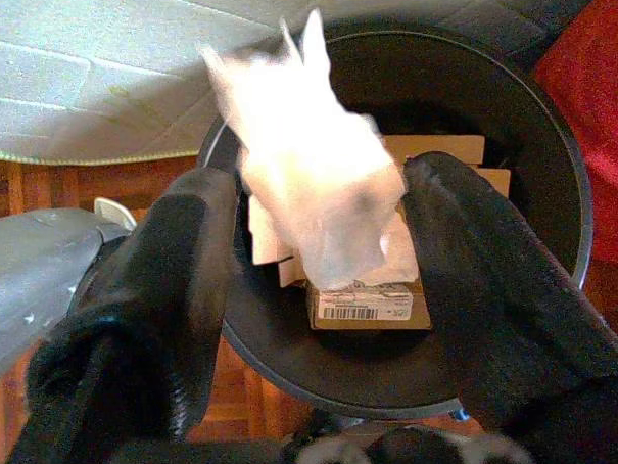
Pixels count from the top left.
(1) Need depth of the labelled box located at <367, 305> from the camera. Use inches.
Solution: 14.8 inches.
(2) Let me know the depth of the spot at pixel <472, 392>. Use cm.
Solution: 6.9 centimetres.
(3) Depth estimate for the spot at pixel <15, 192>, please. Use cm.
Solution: 69.3 centimetres.
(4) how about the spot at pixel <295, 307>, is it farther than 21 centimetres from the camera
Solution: Yes.
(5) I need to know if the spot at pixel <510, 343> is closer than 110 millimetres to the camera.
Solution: Yes.
